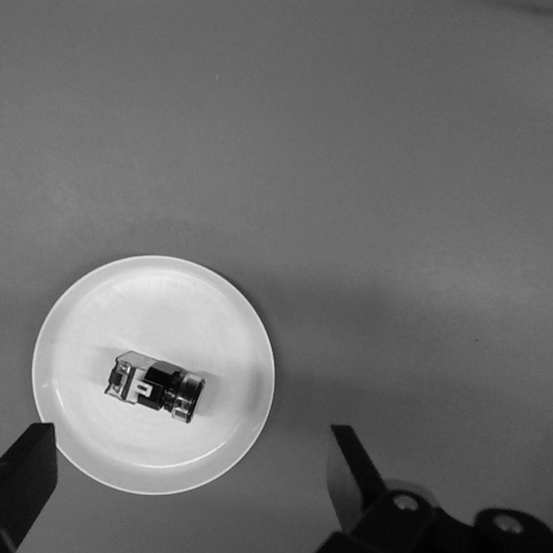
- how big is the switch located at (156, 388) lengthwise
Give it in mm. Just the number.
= 67
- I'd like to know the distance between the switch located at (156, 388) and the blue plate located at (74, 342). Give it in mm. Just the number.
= 83
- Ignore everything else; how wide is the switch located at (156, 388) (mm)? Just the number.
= 34
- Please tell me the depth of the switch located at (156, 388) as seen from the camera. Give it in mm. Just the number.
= 333
